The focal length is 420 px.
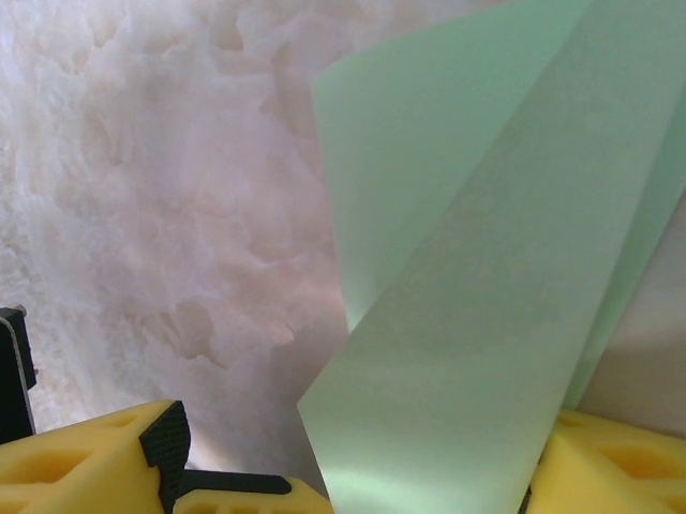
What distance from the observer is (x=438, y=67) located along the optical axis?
0.08m

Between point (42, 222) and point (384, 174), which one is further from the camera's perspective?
point (42, 222)

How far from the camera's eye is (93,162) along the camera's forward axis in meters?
0.19

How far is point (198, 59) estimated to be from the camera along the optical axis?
0.417ft

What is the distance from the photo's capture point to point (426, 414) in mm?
89

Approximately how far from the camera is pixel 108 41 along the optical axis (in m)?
0.15

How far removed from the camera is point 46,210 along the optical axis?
0.24 metres

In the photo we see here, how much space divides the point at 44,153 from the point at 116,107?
8.9 cm

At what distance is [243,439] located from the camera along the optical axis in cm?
16.5

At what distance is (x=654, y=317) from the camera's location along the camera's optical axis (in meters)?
0.07

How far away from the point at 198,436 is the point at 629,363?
174 mm

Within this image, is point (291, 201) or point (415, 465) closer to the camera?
point (415, 465)

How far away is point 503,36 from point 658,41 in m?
0.02

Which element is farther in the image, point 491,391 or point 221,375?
point 221,375

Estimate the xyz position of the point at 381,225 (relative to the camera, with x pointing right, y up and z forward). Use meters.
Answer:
(0.009, 0.009, 0.101)

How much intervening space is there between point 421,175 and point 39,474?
9.0 cm

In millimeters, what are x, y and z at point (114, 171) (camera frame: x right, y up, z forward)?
(-97, 38, 177)

